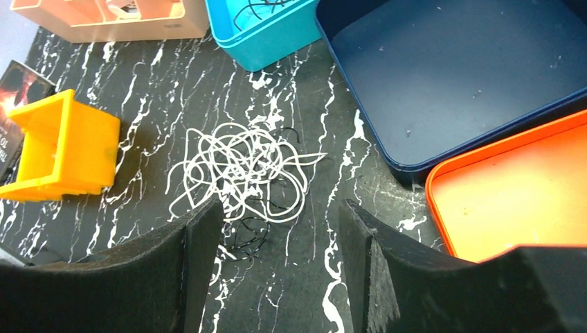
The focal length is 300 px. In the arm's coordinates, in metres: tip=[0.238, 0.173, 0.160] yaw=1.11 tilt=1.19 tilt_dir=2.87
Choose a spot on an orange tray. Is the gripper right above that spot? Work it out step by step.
Orange tray: pixel (506, 191)
Spot straight below the gripper: (350, 227)
Offset right in the picture ≈ 0.127 m
Offset up in the picture ≈ 0.022 m
Picture right, in the arm's axes = (cos(yaw), sin(yaw)) = (cos(1.11), sin(1.11)) = (0.445, 0.896)
Picture up, in the arm's axes = (-sin(yaw), cos(yaw)) = (-0.896, 0.445)
Move = offset right × picture right + offset up × picture up = 0.127 × (0.445, 0.896) + 0.022 × (-0.896, 0.445) = (0.037, 0.124) m
Goal = tip + move = (0.238, 0.173) + (0.037, 0.124) = (0.275, 0.297) m
Length of the move = √(0.037² + 0.124²) = 0.129 m
Lined up (within 0.02 m)? 0.129 ≥ 0.02, so no
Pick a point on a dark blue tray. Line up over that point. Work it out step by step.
Dark blue tray: pixel (463, 69)
Spot straight below the gripper: (350, 227)
Offset right in the picture ≈ 0.113 m
Offset up in the picture ≈ 0.133 m
Picture right, in the arm's axes = (cos(yaw), sin(yaw)) = (cos(1.11), sin(1.11)) = (0.445, 0.896)
Picture up, in the arm's axes = (-sin(yaw), cos(yaw)) = (-0.896, 0.445)
Move = offset right × picture right + offset up × picture up = 0.113 × (0.445, 0.896) + 0.133 × (-0.896, 0.445) = (-0.069, 0.160) m
Goal = tip + move = (0.238, 0.173) + (-0.069, 0.160) = (0.169, 0.333) m
Length of the move = √((-0.069)² + 0.160²) = 0.174 m
Lined up already (within 0.02 m)? 0.174 ≥ 0.02, so no
